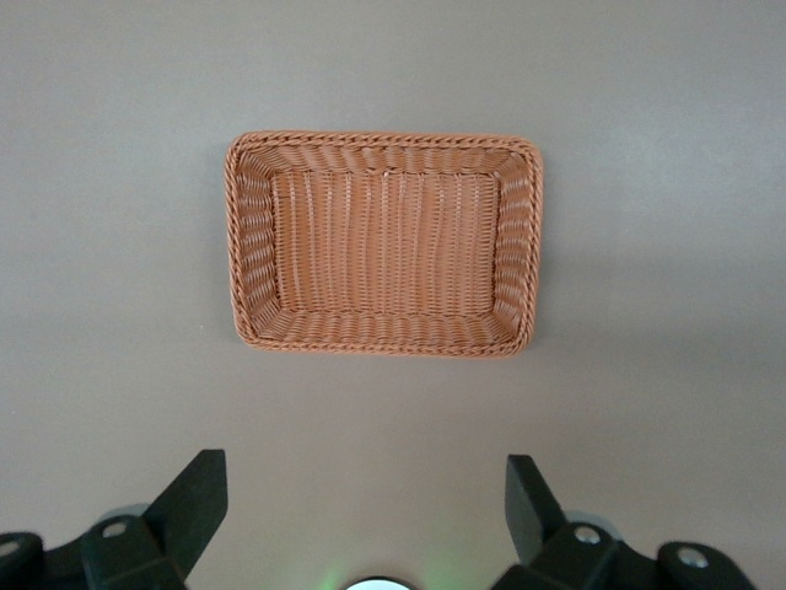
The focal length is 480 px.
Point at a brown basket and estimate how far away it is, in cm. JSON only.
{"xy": [377, 242], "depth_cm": 58.2}
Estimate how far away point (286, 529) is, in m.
0.67
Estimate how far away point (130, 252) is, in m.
0.60
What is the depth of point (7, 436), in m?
0.65
